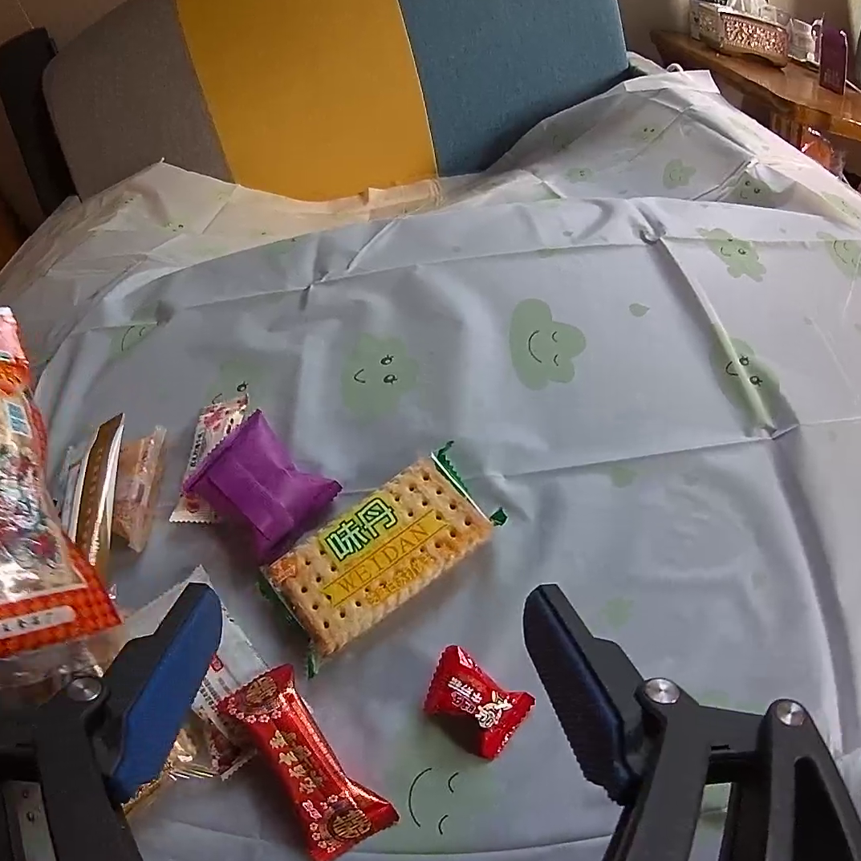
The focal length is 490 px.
<question>What's the depth of the tablecloth at [662, 391] in this frame in cm?</question>
<answer>22.8</answer>
<question>Which has the lower depth value, the cracker pack at [382, 556] or the small red candy at [473, 700]?</question>
<answer>small red candy</answer>
<question>Let me know the length of the cracker pack at [382, 556]. In cm, please.</question>
<answer>9.0</answer>
<question>Please tell me whether the purple packet at [261, 491] or the long red candy at [314, 764] is farther from the camera.</question>
<answer>purple packet</answer>
